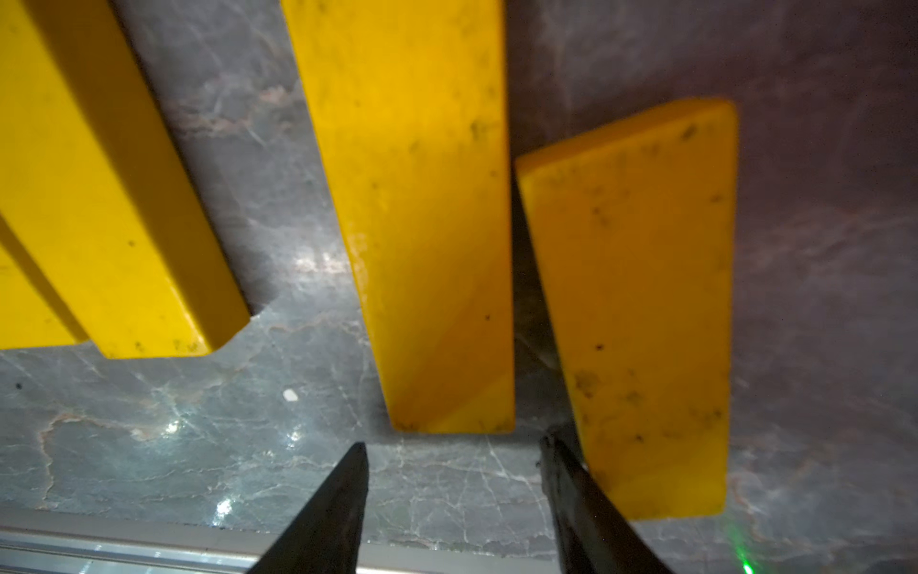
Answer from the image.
Prompt: Is the yellow building block at 100,208 within a radius of 200 millimetres around the gripper fingertips?
Response: yes

Prompt: What's the camera depth reading for the yellow plank at 399,64? No need to be exact.
Response: The depth of the yellow plank at 399,64 is 45 millimetres.

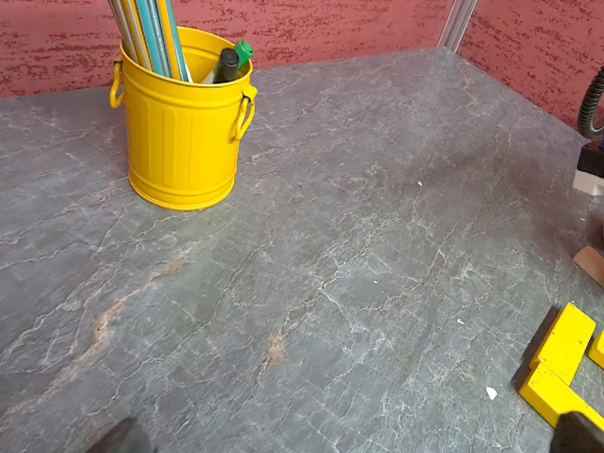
Prompt: Is the yellow pencil bucket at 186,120 within a radius of 200 millimetres around the gripper fingertips?
Response: no

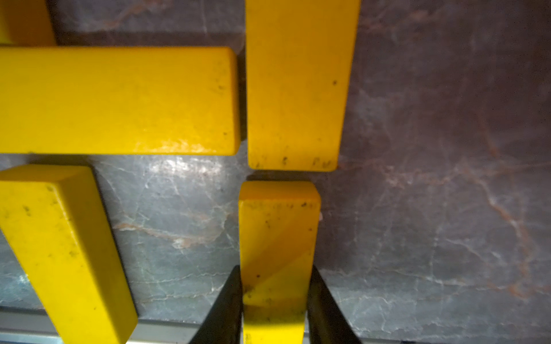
Prompt: Is the bright yellow wooden plank at 87,101 within a radius of 200 millimetres around the gripper fingertips?
Response: yes

